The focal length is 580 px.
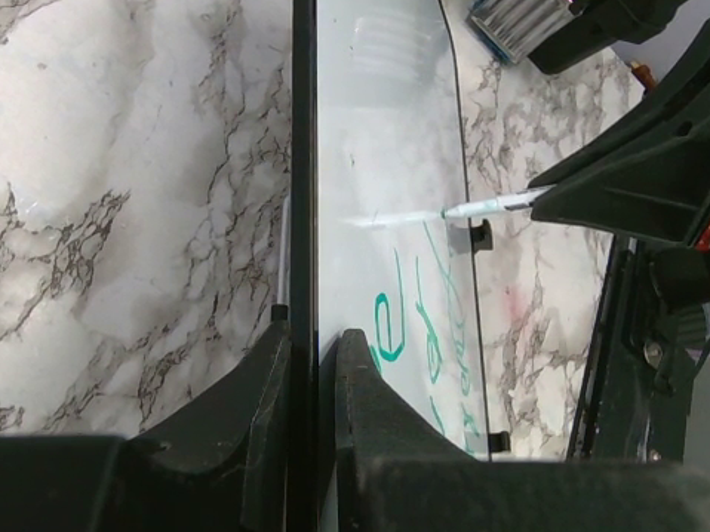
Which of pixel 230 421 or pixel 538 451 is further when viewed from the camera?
pixel 538 451

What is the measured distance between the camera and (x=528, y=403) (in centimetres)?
45.5

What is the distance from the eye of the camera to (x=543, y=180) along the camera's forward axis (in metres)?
0.321

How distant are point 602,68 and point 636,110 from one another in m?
0.435

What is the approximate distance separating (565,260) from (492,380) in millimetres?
161

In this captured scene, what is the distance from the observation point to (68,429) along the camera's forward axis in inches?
10.48

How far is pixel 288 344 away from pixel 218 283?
21.3 cm

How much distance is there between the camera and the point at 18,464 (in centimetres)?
3.6

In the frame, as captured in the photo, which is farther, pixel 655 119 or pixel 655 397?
pixel 655 397

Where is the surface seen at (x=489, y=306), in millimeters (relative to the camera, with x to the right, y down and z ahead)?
(106, 32, 462)

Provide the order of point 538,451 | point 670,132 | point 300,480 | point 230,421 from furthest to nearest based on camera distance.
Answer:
1. point 538,451
2. point 670,132
3. point 300,480
4. point 230,421

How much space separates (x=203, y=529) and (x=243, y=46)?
380 millimetres

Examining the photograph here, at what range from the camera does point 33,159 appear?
0.289 metres

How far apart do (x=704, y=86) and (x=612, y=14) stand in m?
0.265

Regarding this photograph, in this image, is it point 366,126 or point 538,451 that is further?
point 538,451

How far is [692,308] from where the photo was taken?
615 millimetres

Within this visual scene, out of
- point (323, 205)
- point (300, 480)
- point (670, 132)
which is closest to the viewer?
point (300, 480)

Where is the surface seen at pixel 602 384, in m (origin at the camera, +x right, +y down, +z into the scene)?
(0.218, 0.105, 0.517)

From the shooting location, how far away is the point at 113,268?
297 millimetres

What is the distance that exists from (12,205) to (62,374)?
0.087m

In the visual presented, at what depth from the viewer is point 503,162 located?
52.4 cm

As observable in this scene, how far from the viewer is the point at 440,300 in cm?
28.6

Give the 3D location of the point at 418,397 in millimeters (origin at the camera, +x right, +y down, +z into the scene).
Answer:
(24, 50, 222)
